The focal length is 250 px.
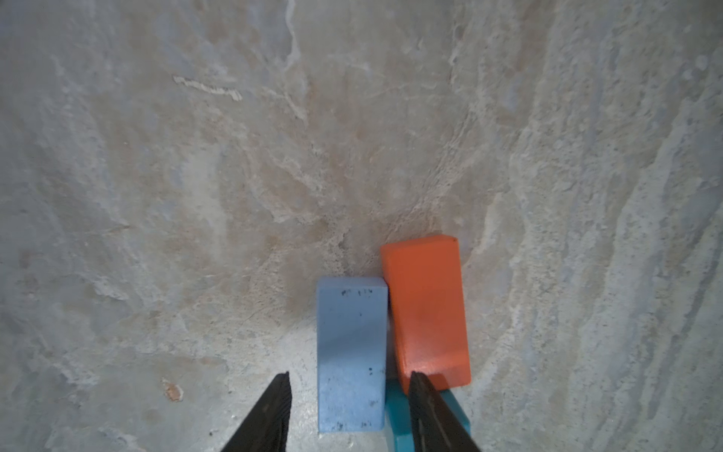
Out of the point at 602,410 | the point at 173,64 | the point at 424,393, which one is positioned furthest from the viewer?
the point at 602,410

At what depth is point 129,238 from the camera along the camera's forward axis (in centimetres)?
11.1

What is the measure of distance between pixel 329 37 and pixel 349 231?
0.248ft

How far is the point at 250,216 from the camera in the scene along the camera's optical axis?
11.2 cm

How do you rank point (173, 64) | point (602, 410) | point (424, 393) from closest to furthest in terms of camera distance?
point (424, 393), point (173, 64), point (602, 410)

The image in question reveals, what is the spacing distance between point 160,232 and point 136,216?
0.44 inches

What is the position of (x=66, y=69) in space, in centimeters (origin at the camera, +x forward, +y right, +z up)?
(10.1, -11.2, 6.5)

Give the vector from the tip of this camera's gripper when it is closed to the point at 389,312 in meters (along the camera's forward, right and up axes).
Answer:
(0.019, 0.019, 0.022)

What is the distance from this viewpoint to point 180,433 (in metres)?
0.123

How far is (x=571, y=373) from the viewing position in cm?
12.8

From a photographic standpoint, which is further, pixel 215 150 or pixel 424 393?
pixel 215 150

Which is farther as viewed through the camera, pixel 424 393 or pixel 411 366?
pixel 411 366

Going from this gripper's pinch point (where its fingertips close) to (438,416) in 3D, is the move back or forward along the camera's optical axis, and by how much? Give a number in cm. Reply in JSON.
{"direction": "back", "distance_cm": 2.6}

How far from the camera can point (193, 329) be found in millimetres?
117

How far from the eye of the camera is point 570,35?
108 mm

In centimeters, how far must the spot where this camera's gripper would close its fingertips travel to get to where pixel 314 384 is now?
3.5

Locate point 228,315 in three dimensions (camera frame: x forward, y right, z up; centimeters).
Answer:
(11.7, -5.5, -3.1)

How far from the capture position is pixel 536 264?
0.395ft

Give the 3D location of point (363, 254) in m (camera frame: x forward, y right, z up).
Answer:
(0.116, 0.007, -0.005)

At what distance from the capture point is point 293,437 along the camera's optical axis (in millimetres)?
126

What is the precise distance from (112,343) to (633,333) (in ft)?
0.826

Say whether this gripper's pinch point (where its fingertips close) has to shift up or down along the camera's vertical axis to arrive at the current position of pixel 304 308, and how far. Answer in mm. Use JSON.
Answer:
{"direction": "up", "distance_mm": 22}

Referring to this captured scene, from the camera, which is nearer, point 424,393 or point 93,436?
point 424,393

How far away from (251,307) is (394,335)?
0.065m

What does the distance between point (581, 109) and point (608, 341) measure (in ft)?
0.347

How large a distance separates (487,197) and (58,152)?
184mm

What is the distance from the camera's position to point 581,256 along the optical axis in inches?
4.75
